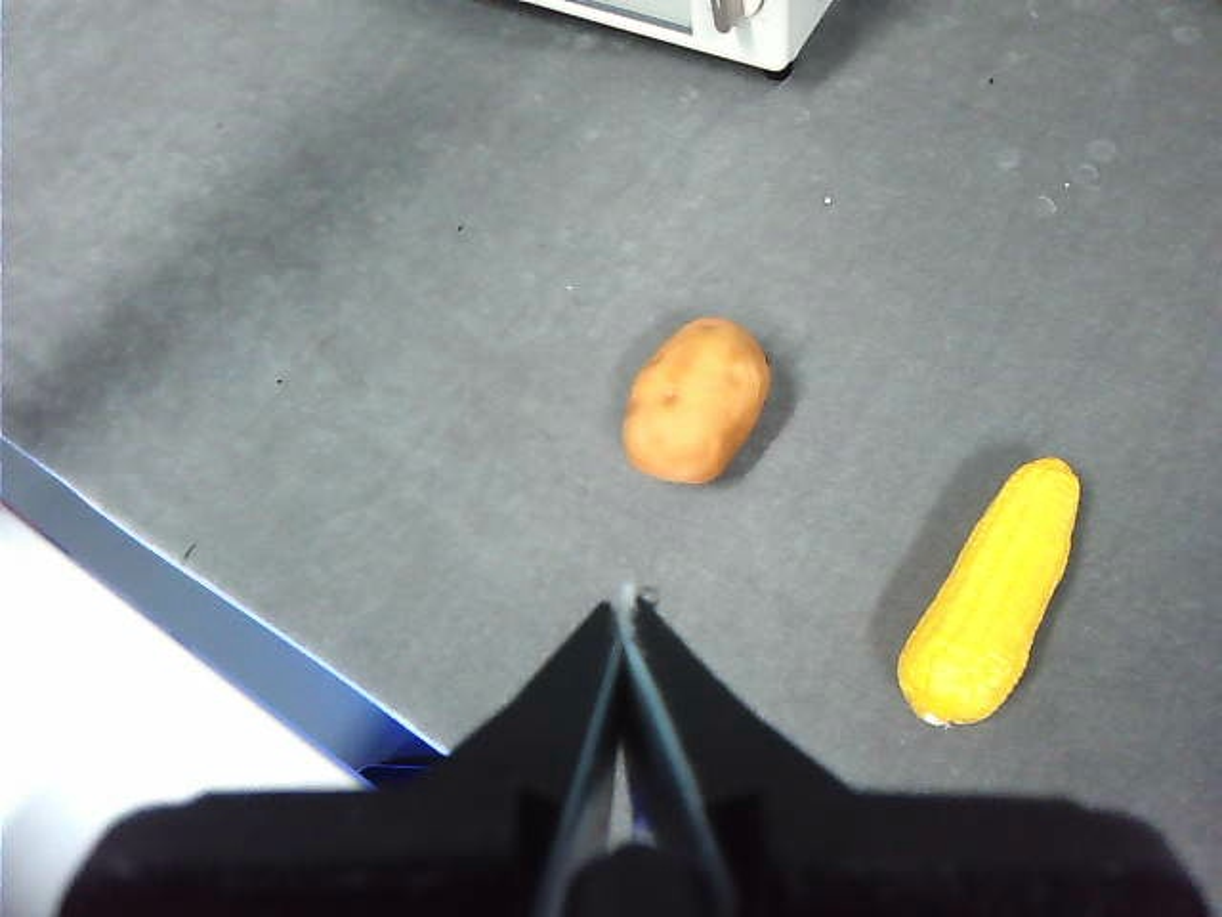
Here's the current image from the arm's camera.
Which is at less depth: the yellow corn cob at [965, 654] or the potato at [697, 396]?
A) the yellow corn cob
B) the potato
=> A
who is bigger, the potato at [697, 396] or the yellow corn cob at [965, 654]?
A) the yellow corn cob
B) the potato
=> A
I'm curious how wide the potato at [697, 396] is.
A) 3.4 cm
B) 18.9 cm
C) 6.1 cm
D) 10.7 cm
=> C
